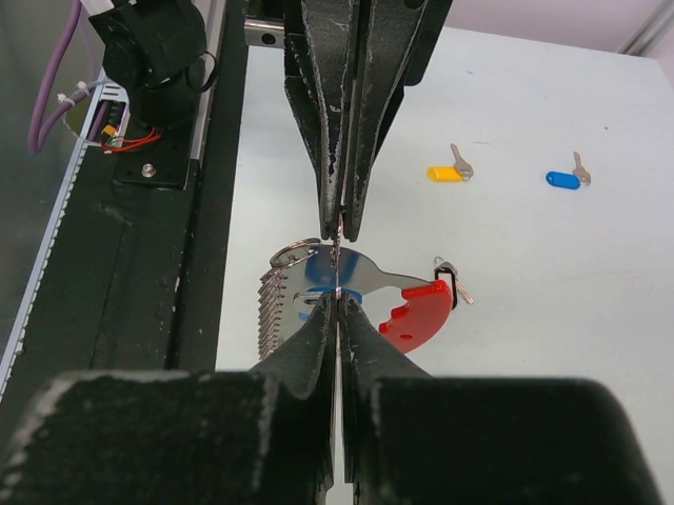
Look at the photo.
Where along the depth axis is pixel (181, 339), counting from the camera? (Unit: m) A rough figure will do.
0.37 metres.
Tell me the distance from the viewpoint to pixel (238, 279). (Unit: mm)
402 millimetres, roughly.
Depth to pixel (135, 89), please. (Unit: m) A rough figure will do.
0.40 metres.
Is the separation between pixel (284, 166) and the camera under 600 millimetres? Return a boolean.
true
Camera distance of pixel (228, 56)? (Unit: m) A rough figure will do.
Depth: 0.55 metres.
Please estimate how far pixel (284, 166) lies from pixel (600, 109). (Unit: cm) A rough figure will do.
Around 50 centimetres.
